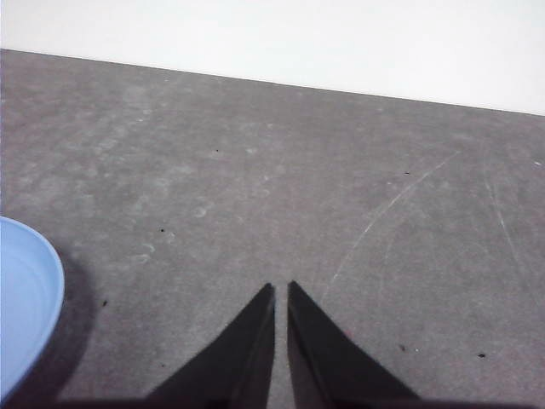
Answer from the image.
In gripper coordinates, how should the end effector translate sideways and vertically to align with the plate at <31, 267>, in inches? 6.6 to the left, then 2.4 down
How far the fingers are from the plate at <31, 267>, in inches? 8.5
